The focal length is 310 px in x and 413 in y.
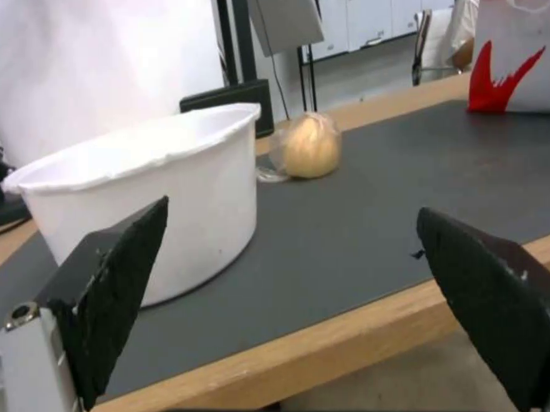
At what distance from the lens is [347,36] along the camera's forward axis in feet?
9.489

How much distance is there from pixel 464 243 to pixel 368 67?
11.067ft

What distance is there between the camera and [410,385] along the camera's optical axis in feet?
3.481

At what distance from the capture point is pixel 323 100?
311.9cm

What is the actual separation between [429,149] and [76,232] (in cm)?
42.9

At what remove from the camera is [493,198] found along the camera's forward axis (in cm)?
29.3

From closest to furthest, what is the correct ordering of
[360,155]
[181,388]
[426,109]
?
1. [181,388]
2. [360,155]
3. [426,109]

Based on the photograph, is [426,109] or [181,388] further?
[426,109]

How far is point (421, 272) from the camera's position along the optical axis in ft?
0.758

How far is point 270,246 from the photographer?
1.002 ft

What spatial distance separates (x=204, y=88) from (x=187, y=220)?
618 mm

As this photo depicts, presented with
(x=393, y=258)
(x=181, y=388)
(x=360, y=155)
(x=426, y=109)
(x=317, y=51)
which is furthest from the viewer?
(x=317, y=51)

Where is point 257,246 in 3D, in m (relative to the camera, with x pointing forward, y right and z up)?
(0.310, -0.018, -0.031)

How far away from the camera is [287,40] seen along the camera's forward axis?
191.3 cm

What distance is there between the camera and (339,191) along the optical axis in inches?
14.72

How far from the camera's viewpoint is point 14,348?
67 millimetres

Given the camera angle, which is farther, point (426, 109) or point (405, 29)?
point (405, 29)

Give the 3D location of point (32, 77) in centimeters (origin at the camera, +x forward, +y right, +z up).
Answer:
(71.6, -58.8, 23.3)

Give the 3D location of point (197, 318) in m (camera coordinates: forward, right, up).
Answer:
(0.239, -0.062, -0.067)

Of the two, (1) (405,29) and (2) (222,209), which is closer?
(2) (222,209)

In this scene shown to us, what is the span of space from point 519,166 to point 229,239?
0.318 m

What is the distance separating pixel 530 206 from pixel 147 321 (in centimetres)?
33.8

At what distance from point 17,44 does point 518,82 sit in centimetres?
100.3
